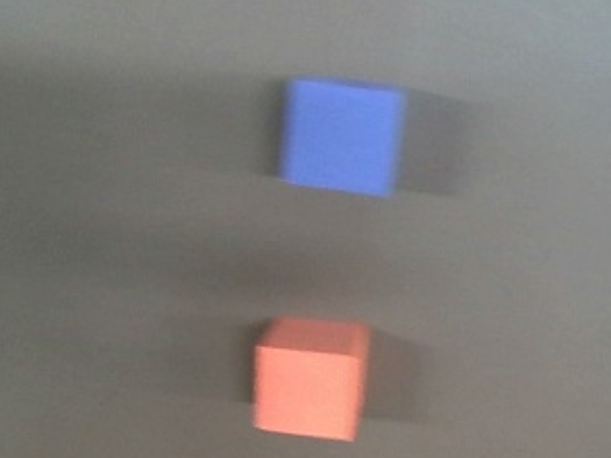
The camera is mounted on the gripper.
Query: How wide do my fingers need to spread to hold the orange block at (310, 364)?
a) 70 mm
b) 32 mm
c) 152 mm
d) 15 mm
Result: a)
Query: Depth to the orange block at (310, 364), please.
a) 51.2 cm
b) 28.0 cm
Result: a)
